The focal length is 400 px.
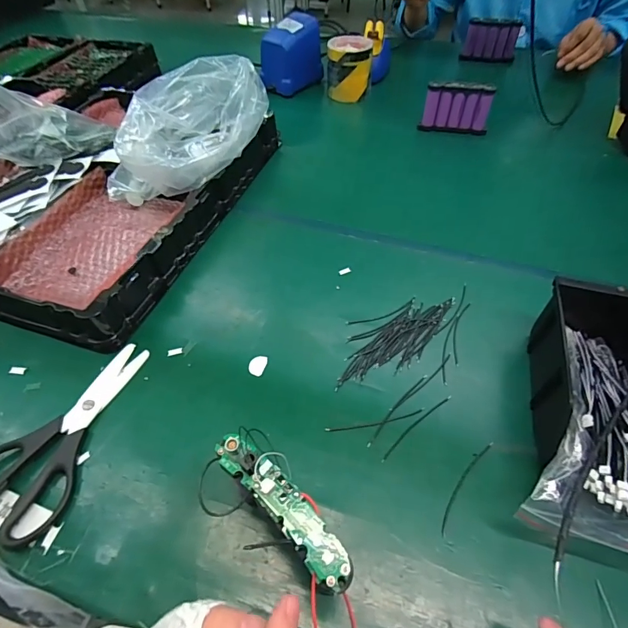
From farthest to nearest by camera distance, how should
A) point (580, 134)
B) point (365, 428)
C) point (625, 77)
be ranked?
1. point (580, 134)
2. point (625, 77)
3. point (365, 428)

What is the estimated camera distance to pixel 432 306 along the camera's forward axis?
470mm

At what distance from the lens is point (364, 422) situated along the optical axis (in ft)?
1.23

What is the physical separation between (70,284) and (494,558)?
0.51 m

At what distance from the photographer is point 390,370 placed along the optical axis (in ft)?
1.36

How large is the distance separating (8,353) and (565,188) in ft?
2.76

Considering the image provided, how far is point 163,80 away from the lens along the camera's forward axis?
1.723 feet

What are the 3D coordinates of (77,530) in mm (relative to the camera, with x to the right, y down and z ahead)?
(-191, 175, 322)

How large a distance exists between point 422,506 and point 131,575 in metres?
0.23

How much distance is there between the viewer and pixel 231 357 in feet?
1.41

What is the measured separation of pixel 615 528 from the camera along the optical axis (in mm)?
291

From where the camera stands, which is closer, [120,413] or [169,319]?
[120,413]

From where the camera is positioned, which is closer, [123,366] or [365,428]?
[365,428]

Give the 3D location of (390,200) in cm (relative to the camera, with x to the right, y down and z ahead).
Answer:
(12.7, -18.9, 66.7)

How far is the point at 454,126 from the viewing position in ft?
2.44

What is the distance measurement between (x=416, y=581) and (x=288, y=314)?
0.930 feet

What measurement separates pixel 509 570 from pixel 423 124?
0.72 meters

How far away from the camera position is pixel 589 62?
862mm

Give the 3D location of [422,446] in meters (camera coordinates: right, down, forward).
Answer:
(0.098, 0.121, 0.362)

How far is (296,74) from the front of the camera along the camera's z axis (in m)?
0.84

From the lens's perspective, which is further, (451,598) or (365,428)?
(365,428)

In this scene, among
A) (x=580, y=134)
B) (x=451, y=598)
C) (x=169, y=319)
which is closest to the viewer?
(x=451, y=598)

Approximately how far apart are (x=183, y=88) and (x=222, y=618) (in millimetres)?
581
